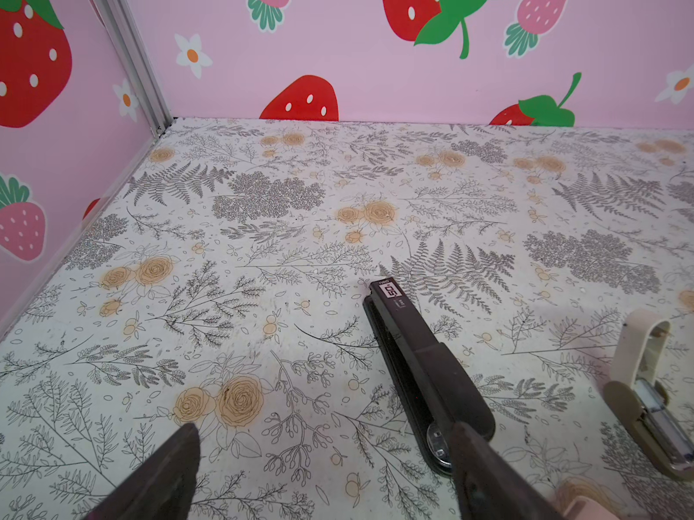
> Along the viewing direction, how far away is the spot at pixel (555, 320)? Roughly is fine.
I'd estimate 12 in.
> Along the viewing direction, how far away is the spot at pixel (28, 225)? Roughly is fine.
I'd estimate 13 in.
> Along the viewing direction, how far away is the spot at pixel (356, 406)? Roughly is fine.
I'd estimate 9 in.
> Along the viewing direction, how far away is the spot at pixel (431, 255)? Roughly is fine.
I'd estimate 14 in.
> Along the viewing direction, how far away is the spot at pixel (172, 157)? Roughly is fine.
I'd estimate 18 in.
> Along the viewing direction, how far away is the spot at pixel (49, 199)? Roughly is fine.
I'd estimate 14 in.
